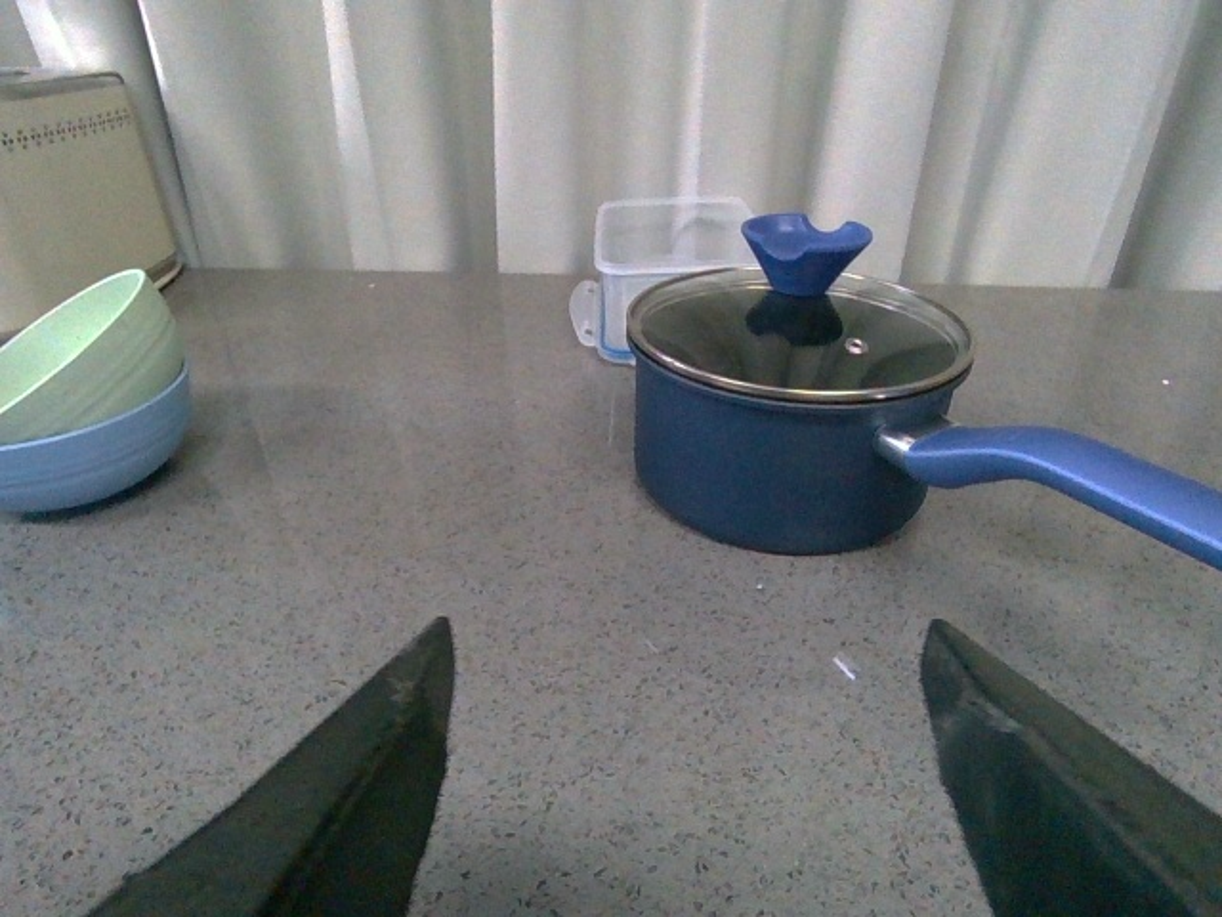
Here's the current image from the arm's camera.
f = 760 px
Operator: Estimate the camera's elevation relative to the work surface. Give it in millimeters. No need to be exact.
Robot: 223
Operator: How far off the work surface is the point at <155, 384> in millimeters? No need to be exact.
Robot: 66
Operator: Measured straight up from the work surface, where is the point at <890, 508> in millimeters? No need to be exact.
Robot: 23
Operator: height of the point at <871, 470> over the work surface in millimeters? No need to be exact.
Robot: 50
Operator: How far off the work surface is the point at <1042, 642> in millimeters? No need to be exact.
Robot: 0
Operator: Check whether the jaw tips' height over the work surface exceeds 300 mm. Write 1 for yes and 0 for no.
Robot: 0
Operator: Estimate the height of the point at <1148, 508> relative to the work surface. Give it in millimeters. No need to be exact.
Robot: 89
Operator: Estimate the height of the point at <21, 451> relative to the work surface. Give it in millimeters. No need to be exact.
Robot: 55
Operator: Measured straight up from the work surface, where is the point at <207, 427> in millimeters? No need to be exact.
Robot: 0
